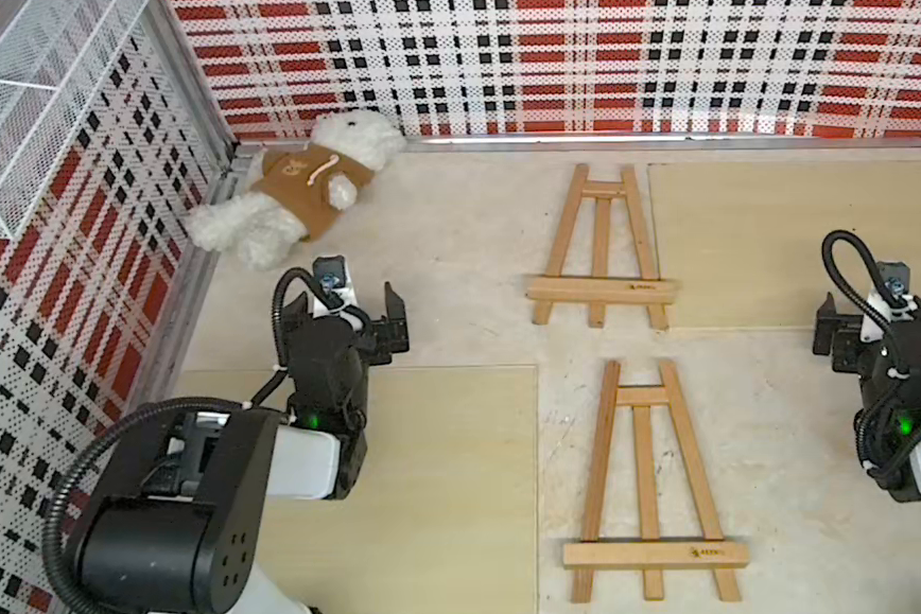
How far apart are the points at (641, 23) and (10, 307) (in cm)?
84.9
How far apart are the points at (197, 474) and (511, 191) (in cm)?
68.9
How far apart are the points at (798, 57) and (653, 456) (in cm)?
64.3
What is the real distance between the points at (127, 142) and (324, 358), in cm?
52.7
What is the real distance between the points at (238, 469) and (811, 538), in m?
0.631
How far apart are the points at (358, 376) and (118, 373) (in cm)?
43.2
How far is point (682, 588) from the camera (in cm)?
81.2
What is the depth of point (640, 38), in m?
1.148
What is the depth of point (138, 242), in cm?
104.6
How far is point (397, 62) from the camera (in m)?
1.182
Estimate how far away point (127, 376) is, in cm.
102.6
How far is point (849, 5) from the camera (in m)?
1.103
